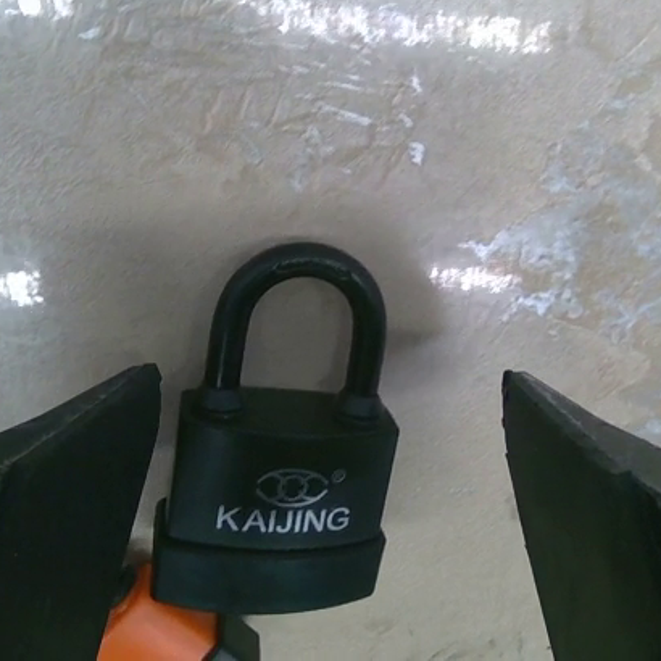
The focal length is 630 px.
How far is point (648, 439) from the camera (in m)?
0.20
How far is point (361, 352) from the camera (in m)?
0.16
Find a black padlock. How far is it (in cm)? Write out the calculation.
Position in the image: (268, 523)
Endpoints: (260, 614), (305, 244)
Size in the image = √((305 - 260)² + (614 - 244)²) = 373 px
Actual size ≈ 8.9 cm
Depth = focal length × actual size / size in the image = 630 × 8.9 / 373 = 15.0 cm
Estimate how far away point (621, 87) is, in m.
0.16
